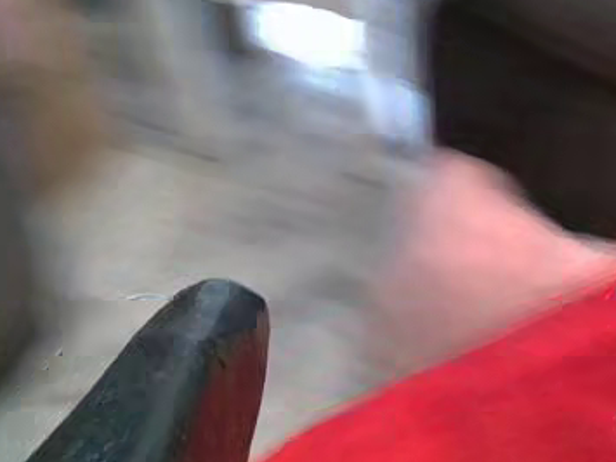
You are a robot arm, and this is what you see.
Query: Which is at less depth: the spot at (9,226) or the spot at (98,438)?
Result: the spot at (98,438)
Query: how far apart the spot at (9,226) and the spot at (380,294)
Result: 17 inches
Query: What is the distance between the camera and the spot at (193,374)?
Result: 3 inches
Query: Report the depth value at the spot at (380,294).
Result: 30 inches
